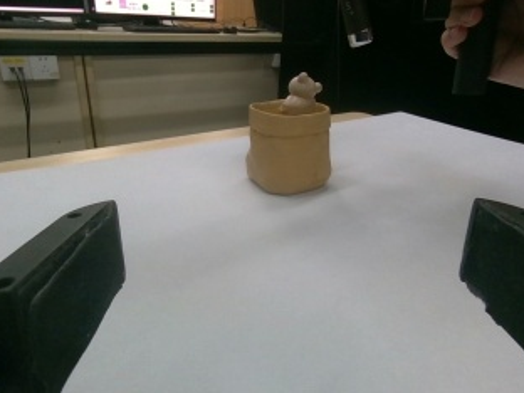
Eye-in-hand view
Side to side, the width of the pot seen at (288,148) is about 0.073 metres.
The camera sees the pot seen at (288,148) at a depth of 0.325 metres.
